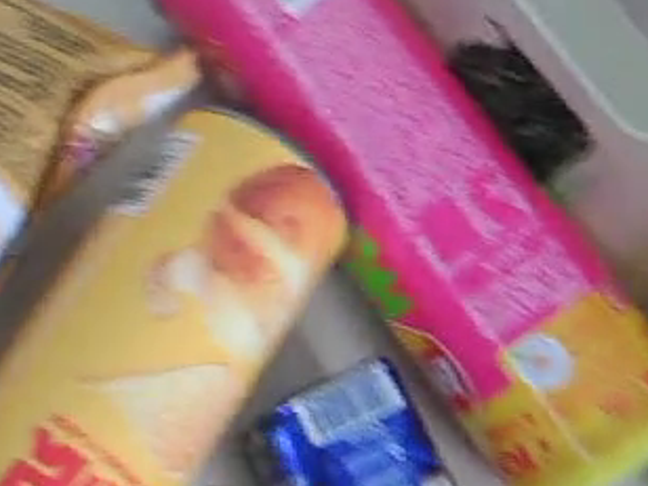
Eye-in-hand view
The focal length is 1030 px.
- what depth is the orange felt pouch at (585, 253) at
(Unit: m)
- There isn't an orange felt pouch in this view.
